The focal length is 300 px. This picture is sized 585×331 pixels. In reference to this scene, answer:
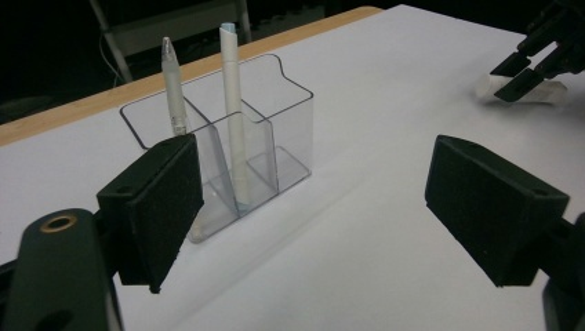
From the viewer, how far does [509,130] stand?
0.323 meters

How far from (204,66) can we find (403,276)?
17.93 inches

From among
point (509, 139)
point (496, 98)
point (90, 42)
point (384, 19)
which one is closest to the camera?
point (509, 139)

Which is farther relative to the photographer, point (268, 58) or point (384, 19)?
point (384, 19)

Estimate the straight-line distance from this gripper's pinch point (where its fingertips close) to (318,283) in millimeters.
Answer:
126

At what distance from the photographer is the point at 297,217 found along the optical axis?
0.835ft

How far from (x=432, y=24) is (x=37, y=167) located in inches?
25.43

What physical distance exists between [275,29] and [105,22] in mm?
1296

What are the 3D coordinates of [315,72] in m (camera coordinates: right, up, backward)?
(0.036, 0.137, -0.443)

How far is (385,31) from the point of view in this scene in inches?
21.43

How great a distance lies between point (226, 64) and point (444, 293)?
225mm

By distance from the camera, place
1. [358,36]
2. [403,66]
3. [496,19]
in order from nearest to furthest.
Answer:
[403,66], [358,36], [496,19]

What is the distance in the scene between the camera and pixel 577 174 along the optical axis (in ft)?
0.892

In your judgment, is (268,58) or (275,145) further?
(268,58)

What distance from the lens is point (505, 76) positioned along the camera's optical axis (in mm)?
343

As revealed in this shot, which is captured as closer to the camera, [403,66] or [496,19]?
[403,66]

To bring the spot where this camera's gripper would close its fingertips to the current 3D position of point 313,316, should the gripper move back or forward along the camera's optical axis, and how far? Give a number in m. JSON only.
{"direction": "forward", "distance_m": 0.082}

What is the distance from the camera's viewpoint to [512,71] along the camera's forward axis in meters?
0.344

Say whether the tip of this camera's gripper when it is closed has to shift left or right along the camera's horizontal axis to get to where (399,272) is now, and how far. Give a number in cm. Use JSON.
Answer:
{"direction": "right", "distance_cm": 6.7}

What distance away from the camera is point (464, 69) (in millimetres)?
425

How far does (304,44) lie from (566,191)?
411mm

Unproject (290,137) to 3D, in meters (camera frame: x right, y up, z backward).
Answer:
(-0.001, 0.022, -0.237)

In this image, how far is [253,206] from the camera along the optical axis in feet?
0.842

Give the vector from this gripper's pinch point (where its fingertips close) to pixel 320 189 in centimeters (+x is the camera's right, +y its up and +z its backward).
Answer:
(1.6, -1.6, -16.3)

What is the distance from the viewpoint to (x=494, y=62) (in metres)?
0.436

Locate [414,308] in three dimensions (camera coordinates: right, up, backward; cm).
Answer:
(8.1, -9.4, -19.5)

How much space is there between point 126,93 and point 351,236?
414mm
